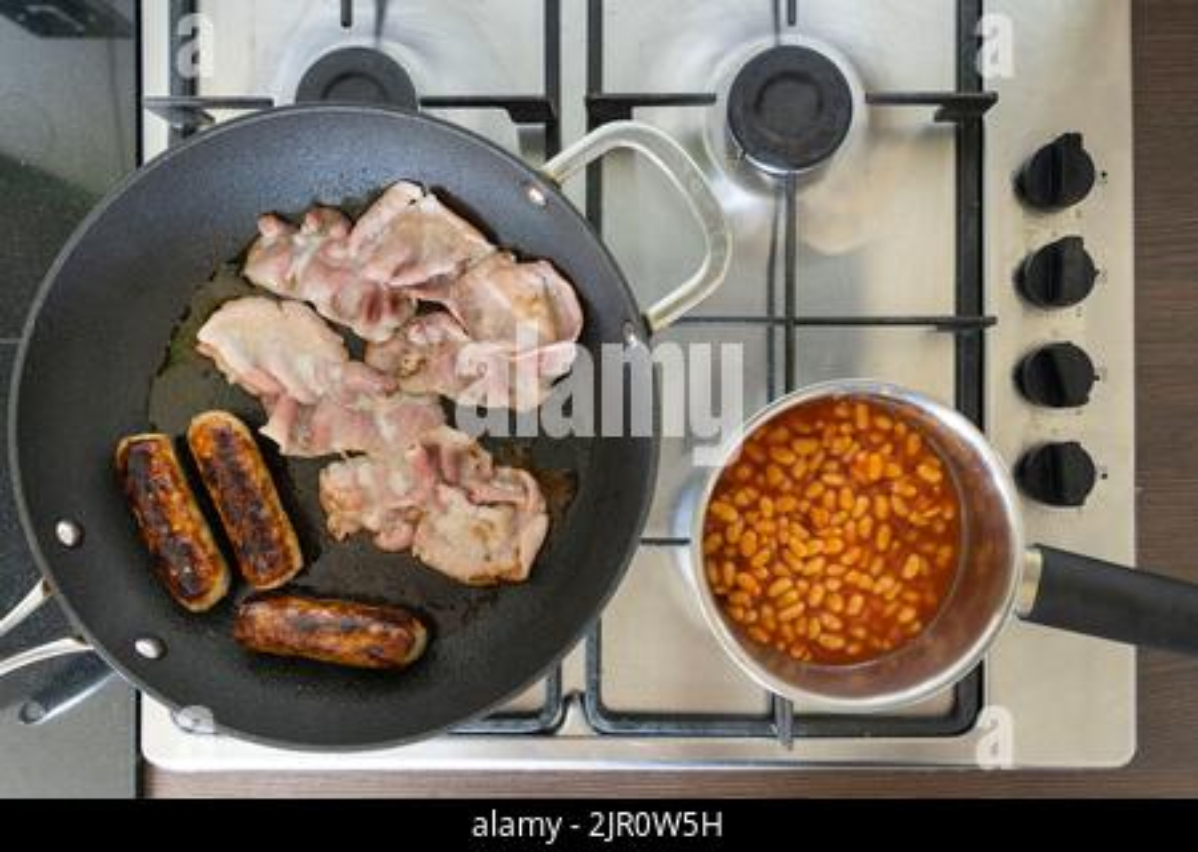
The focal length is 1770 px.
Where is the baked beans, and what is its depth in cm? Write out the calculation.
Location: (834, 533)
Edge pixels: (778, 650), (890, 411)
Apparent span = sqrt((890 - 778)^2 + (650 - 411)^2) = 264 px
Real span ≈ 14.1 cm
Distance = focal length * real span / apparent span = 1770 * 14.1 / 264 = 94.5 cm
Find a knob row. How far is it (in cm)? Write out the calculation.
Location: (1058, 291)
Edge pixels: (1058, 504), (1060, 137)
Apparent span = sqrt((1060 - 1058)^2 + (504 - 137)^2) = 367 px
Real span ≈ 19.9 cm
Distance = focal length * real span / apparent span = 1770 * 19.9 / 367 = 96.0 cm
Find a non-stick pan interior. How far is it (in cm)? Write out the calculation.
Location: (129, 352)
Edge pixels: (150, 166), (459, 720)
Apparent span = sqrt((459 - 150)^2 + (720 - 166)^2) = 634 px
Real span ≈ 35.7 cm
Distance = focal length * real span / apparent span = 1770 * 35.7 / 634 = 99.7 cm
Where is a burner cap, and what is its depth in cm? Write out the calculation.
Location: (789, 110)
Edge pixels: (757, 163), (821, 54)
Apparent span = sqrt((821 - 757)^2 + (163 - 54)^2) = 126 px
Real span ≈ 6.7 cm
Distance = focal length * real span / apparent span = 1770 * 6.7 / 126 = 94.1 cm
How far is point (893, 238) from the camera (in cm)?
99.3
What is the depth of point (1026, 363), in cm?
97.4
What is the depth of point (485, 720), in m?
0.986
